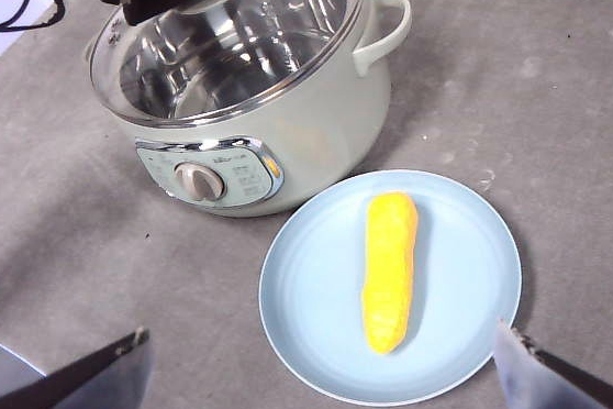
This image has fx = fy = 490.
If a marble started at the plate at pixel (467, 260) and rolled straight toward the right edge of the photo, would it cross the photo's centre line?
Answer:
No.
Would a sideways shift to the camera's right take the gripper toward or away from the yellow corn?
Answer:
Toward.
